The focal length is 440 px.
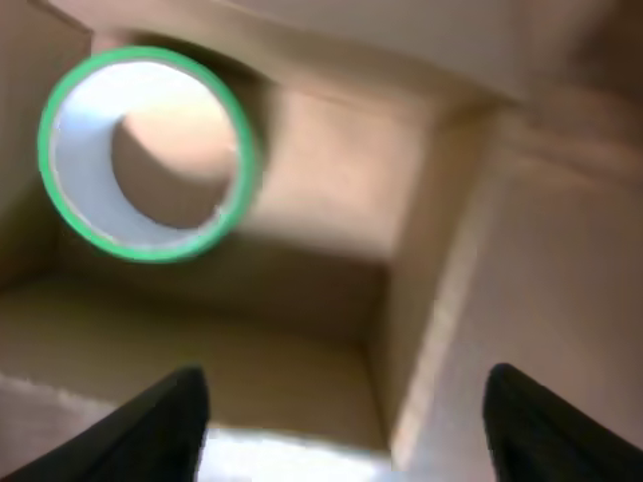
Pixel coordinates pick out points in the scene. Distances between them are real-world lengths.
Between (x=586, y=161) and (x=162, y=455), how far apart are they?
250 mm

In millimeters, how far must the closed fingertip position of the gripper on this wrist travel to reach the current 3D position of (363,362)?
145

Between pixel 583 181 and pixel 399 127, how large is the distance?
0.109 metres

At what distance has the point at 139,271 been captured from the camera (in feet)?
0.819

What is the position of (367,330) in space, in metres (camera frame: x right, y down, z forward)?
(0.027, 0.052, 0.251)

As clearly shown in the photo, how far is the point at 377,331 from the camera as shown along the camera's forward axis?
0.773 feet

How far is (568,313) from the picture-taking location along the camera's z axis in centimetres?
25.0

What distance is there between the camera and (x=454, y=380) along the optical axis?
259mm

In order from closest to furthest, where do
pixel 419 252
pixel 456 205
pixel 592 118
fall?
pixel 456 205
pixel 419 252
pixel 592 118

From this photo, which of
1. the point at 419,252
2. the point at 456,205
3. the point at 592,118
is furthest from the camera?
the point at 592,118

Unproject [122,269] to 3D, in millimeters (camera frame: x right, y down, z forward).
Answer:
(-111, 16, 250)

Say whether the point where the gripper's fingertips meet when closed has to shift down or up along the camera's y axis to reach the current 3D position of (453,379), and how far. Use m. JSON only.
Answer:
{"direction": "down", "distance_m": 0.050}

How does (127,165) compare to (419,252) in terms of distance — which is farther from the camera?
(127,165)

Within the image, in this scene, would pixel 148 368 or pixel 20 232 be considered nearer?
pixel 148 368

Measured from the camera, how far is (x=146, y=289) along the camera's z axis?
25.1 centimetres

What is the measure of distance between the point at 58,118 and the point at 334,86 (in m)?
0.122

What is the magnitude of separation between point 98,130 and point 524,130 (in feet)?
0.733

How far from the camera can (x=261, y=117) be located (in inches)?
9.21

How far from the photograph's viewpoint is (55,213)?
0.243 m

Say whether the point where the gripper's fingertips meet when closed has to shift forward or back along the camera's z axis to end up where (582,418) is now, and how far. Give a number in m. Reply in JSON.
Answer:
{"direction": "back", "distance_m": 0.029}

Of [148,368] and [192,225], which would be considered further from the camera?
[192,225]

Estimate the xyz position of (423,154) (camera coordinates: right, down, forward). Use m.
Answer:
(0.056, -0.047, 0.234)

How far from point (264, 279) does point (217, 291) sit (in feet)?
0.091

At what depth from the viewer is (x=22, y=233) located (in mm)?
222

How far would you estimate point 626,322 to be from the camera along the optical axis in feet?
0.822

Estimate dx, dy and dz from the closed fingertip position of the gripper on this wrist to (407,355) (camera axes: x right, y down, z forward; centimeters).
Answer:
(3.2, 1.5, 9.1)

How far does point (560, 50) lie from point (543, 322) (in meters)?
0.154
